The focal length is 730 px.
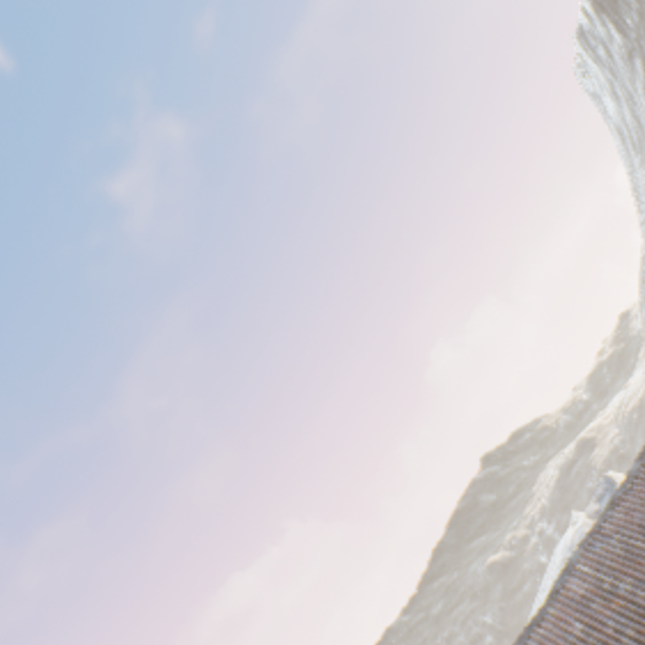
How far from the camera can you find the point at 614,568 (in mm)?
20774

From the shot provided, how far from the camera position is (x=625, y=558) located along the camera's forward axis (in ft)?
68.3

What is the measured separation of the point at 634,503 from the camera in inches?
860

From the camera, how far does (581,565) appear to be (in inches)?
844

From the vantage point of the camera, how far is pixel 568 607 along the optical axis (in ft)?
68.3
